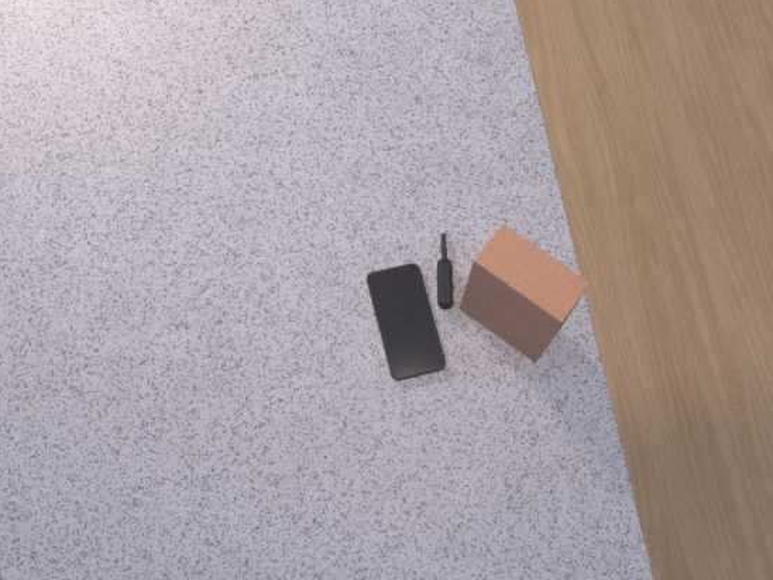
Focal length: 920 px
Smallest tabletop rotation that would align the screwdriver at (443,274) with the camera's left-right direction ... 89°
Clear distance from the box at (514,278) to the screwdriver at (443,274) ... 0.8 centimetres
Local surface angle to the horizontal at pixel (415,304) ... 0°
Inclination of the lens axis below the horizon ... 70°
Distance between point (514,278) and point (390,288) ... 21.1 centimetres
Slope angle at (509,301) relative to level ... 90°
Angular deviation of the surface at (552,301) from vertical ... 90°
